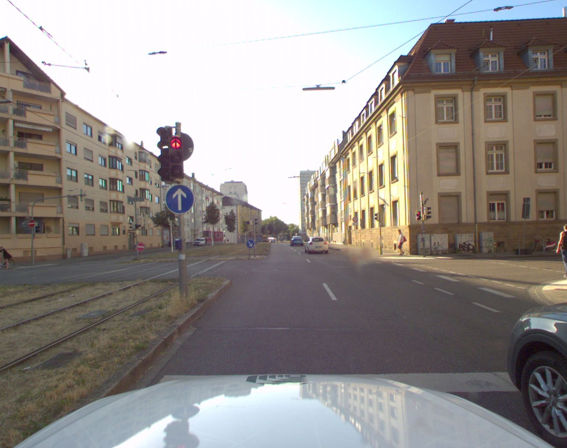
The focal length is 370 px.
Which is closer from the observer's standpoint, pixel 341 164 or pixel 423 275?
pixel 423 275

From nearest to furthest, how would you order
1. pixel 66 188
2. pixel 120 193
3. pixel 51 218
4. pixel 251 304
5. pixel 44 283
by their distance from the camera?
pixel 251 304, pixel 44 283, pixel 51 218, pixel 66 188, pixel 120 193

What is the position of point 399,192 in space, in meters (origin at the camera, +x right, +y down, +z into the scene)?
(8.45, -2.20, 26.93)

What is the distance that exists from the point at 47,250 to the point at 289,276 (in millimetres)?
28897

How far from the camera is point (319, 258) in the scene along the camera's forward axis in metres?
24.2

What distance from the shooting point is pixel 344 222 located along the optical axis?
154 ft

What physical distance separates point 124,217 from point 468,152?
4183 cm

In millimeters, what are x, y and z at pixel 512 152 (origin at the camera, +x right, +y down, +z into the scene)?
(15486, -4742, 25501)

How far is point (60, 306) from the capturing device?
8083 mm

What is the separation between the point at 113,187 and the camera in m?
45.4

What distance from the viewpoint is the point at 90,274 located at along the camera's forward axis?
15866mm

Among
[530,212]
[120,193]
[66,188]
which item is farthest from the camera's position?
[120,193]

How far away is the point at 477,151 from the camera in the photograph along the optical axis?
1001 inches

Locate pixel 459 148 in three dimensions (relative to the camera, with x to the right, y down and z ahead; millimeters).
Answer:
(11982, -5000, 25452)

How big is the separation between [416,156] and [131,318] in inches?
912

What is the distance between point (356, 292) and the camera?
380 inches

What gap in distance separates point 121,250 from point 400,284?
44570 mm

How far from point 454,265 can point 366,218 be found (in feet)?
65.5

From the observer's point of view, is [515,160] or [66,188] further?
[66,188]

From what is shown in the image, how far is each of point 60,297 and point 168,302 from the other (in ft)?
13.3

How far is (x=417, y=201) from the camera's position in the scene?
2535 centimetres

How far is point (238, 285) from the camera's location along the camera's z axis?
441 inches

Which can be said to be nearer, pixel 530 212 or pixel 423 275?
pixel 423 275
